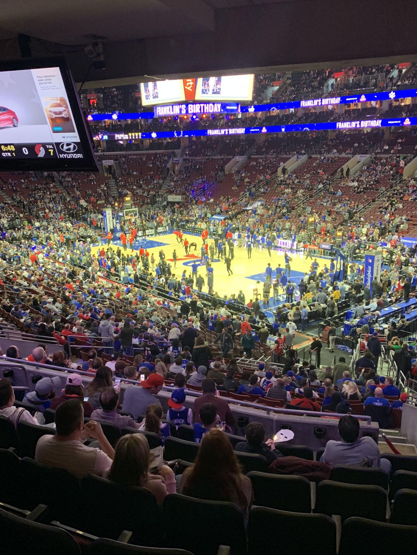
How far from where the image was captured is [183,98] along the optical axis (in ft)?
97.4

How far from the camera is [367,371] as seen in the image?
9755 mm

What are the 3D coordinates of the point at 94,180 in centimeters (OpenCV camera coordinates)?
(-1076, -912, 4701)

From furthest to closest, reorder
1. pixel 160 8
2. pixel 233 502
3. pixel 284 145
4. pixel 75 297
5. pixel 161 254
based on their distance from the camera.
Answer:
pixel 284 145
pixel 161 254
pixel 75 297
pixel 160 8
pixel 233 502

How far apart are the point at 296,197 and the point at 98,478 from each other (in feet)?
117

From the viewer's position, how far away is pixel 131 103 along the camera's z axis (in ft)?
149

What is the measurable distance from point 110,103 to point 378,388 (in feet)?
155

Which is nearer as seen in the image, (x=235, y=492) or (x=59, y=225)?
(x=235, y=492)

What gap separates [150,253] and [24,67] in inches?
1030

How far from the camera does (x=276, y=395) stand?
24.6 ft

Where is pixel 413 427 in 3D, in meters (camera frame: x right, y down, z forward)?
(2.81, 2.07, 6.83)

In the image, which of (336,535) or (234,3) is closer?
(336,535)

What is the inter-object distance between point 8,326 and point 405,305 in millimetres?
12504

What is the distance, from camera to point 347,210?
3246 centimetres

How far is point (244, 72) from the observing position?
482cm

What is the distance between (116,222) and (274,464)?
33875 mm

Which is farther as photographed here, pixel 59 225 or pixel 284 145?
pixel 284 145

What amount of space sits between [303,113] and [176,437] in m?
41.3

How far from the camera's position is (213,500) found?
2608mm

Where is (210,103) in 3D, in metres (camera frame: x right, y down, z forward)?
(0.07, -10.85, 31.66)

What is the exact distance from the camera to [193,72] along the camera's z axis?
4842 millimetres

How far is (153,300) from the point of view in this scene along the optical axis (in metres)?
18.5

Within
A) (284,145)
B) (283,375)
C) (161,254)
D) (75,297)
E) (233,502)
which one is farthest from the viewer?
(284,145)
